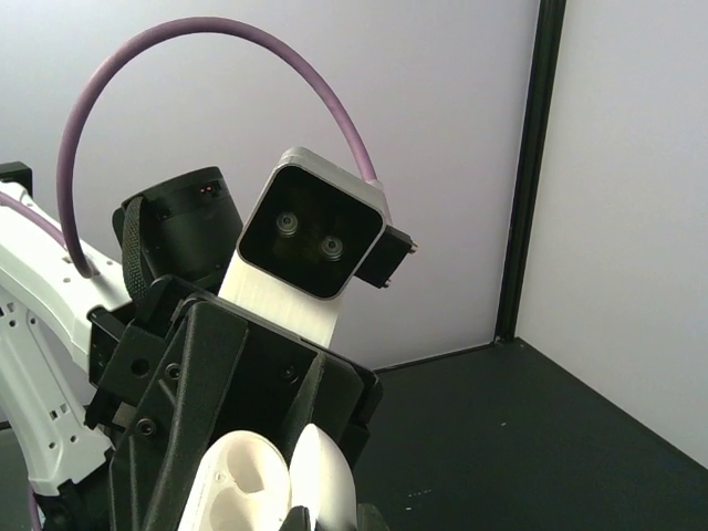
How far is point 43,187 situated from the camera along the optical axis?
1.997ft

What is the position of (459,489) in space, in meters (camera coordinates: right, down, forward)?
(0.136, 0.290, 0.626)

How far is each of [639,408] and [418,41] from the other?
2.171 ft

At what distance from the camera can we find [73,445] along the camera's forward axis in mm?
419

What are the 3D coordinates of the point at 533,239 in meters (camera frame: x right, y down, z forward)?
(0.338, -0.049, 0.929)

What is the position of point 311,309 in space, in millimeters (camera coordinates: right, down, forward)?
(-16, 17, 181)

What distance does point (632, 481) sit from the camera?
0.646m

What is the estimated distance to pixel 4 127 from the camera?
1.861 feet

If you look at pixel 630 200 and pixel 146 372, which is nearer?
pixel 146 372

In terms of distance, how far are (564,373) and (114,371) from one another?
0.863m

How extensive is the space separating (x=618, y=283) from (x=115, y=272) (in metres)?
0.733

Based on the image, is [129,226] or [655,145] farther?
[655,145]

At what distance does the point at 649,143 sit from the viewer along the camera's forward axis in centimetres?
69.6

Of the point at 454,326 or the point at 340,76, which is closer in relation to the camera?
the point at 340,76

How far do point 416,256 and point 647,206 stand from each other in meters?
0.360

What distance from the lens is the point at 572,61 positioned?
799mm

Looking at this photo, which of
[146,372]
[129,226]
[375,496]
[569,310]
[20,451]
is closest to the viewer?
[146,372]

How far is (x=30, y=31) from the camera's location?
21.46 inches

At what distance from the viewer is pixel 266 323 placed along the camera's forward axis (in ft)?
0.545

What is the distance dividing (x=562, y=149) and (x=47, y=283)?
0.802m

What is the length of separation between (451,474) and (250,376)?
57.2 centimetres

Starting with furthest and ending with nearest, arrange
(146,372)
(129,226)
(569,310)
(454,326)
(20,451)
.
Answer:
(454,326)
(569,310)
(20,451)
(129,226)
(146,372)

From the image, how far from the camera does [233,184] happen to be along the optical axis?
710 millimetres
